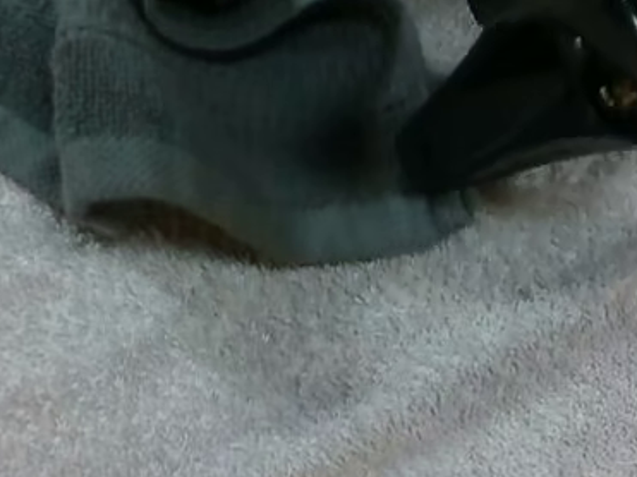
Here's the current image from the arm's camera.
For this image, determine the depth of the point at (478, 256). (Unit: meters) 0.314 meters
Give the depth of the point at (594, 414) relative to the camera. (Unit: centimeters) 29.7 centimeters
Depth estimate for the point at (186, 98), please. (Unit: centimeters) 30.2 centimeters
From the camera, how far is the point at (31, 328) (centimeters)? 29.7 centimeters
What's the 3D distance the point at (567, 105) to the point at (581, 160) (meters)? 0.076 meters
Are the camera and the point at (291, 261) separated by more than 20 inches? no
